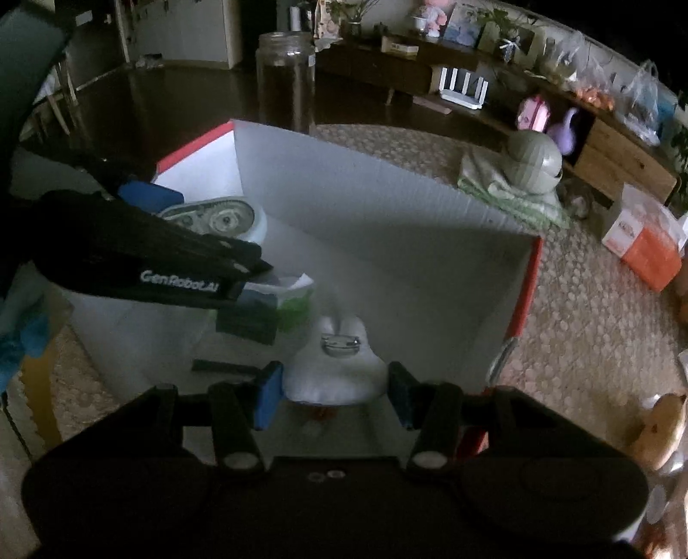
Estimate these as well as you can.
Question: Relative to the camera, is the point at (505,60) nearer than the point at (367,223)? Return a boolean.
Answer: False

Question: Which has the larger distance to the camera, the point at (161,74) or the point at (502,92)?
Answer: The point at (161,74).

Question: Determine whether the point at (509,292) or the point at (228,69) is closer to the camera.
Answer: The point at (509,292).

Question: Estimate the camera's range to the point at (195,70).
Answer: Around 2.41 m.

